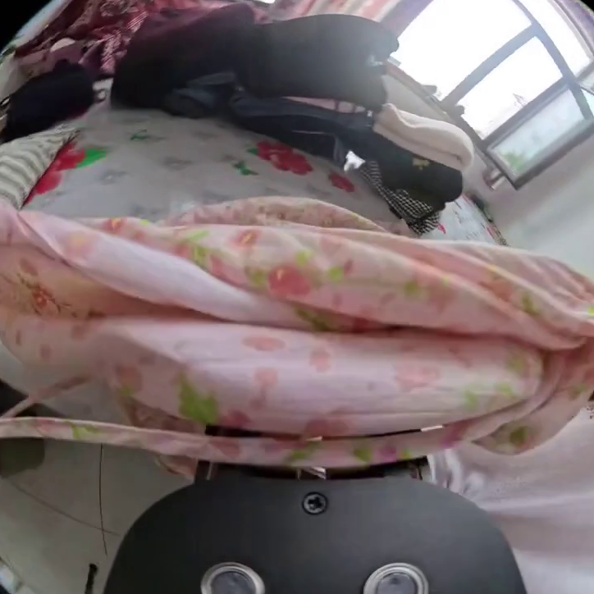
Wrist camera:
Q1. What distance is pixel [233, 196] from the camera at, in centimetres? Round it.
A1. About 41cm from the camera.

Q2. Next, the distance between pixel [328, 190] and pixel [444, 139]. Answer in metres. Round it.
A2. Roughly 0.35m in a straight line.

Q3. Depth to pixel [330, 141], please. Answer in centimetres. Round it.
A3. Maybe 59cm.

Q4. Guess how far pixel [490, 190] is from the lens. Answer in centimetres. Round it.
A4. I'd say 167cm.

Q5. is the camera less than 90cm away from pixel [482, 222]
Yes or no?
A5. no

